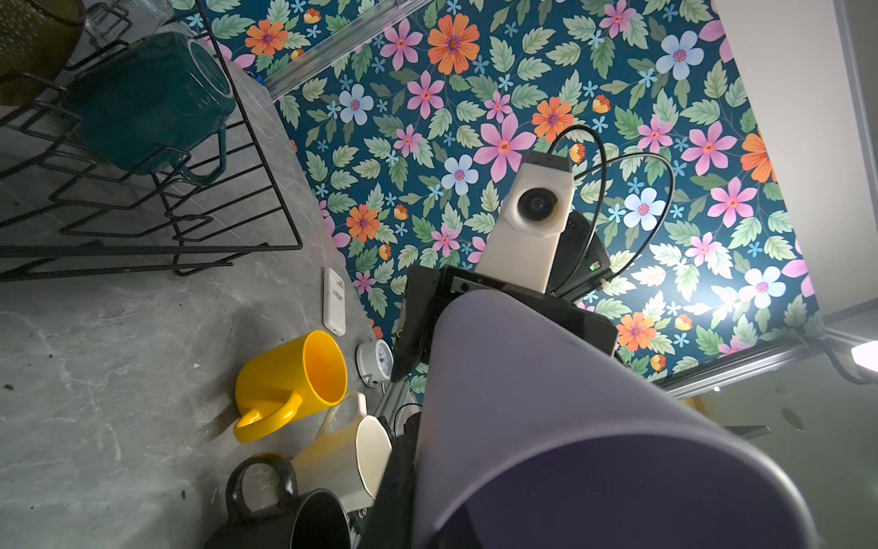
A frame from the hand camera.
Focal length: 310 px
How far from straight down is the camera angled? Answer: 82 deg.
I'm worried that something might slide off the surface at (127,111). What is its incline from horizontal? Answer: 83 deg.
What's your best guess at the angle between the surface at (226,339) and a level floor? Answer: 0 deg.
